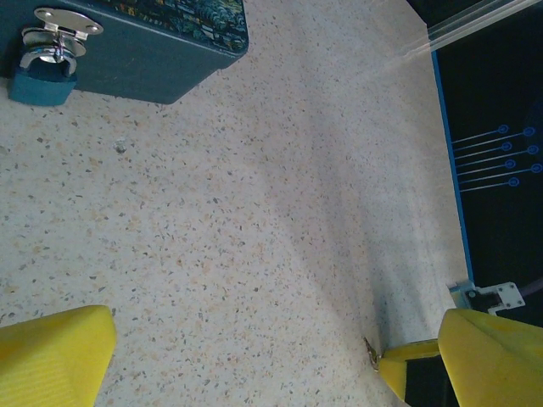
If the small blue padlock at pixel [42, 72] were pushed a little toward the left edge of the frame, would it get farther from the centre?

yes

Of the gripper's left or right sides in the wrist camera view, which one has the silver hasp at pixel [66, 20]?

left

For someone standing behind the camera and looking the same way, is the swirly-painted tin at pixel [161, 59] to their right or left?

left

